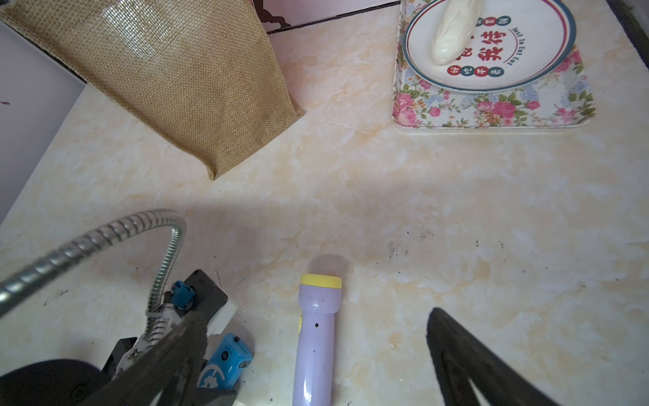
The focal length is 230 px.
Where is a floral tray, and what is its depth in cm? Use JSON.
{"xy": [553, 102], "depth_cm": 27.9}
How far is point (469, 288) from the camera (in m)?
0.23
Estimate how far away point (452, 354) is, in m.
0.08
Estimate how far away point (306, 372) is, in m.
0.21
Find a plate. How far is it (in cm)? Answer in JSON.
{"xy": [521, 43], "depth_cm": 31.3}
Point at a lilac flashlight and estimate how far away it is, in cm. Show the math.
Position in the image: (321, 289)
Opposite edges: (298, 339), (333, 341)
Span in the image = √((333 − 298)² + (341 − 339)²) = 35 px
Real span ≈ 3.5 cm
Distance from the camera = focal length × real span / span in the image = 230 × 3.5 / 35 = 23.0 cm
